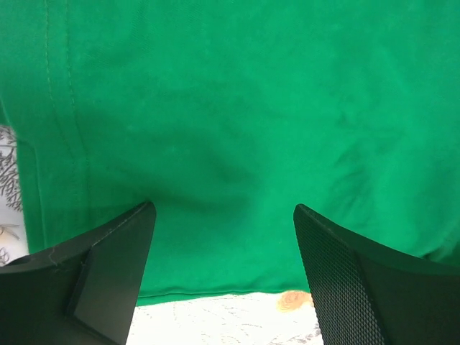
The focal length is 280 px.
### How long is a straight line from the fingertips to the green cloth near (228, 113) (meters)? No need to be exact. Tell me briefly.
Around 0.05 m, I'd say.

